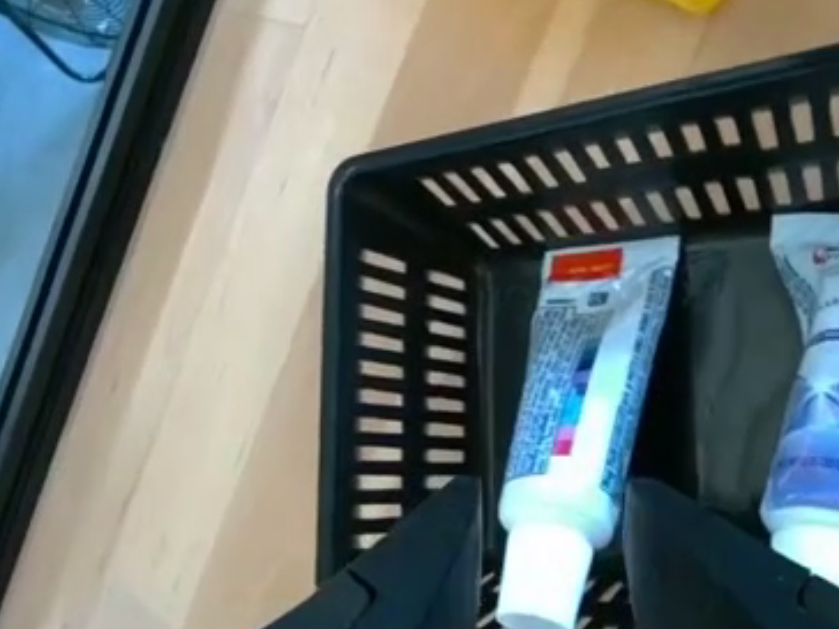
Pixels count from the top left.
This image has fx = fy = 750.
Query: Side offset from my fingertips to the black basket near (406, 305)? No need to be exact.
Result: Left: 1 in.
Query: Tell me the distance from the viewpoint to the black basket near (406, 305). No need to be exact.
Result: 8 in.
